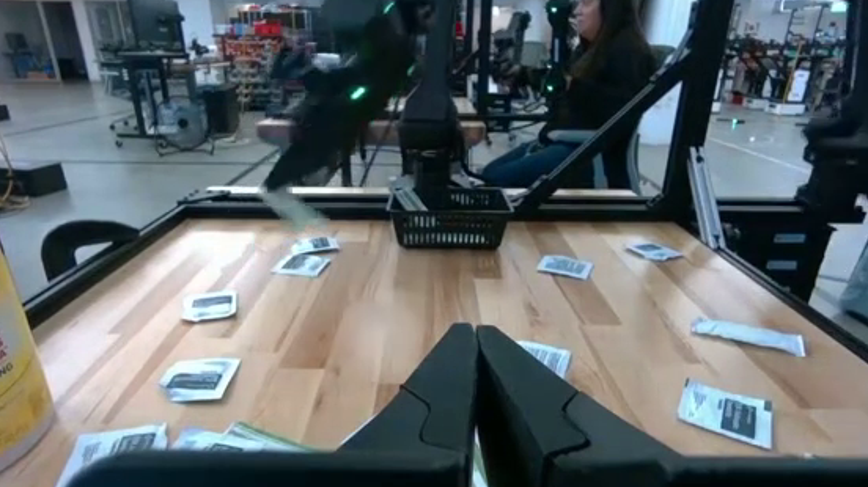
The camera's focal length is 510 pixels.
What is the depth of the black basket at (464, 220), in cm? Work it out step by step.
Physical span ≈ 14.4 cm
Edges: (392, 219), (508, 219)
Span in pixels = 508 - 392 = 116 px
Distance = focal length * physical span / span in pixels = 510 * 14.4 / 116 = 63.3 cm
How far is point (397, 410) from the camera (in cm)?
6.8
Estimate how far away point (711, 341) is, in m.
0.454
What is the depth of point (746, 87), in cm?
420.8
